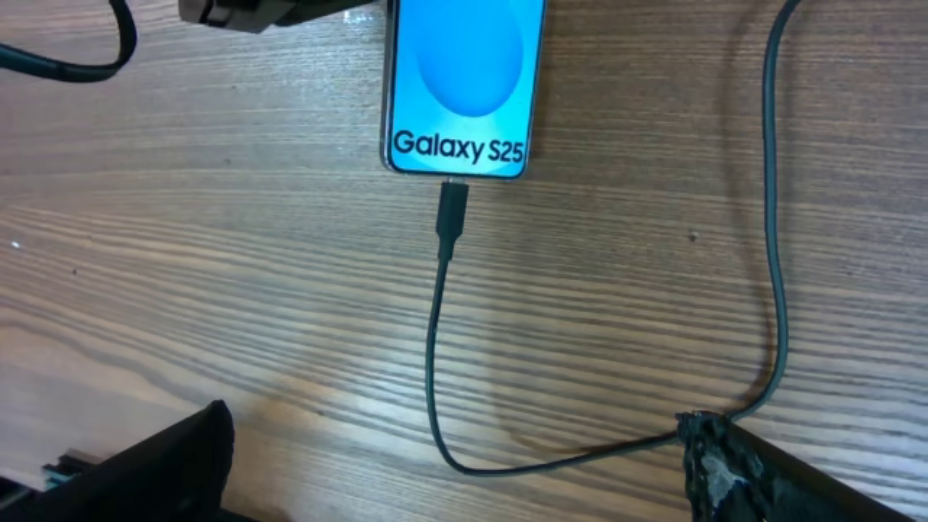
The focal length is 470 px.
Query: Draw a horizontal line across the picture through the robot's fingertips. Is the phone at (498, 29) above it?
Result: yes
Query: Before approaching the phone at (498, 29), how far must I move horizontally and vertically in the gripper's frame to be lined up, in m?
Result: right: 0.015m; up: 0.077m
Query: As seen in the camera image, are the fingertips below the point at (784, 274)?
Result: yes
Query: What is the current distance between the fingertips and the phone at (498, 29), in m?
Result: about 0.170m
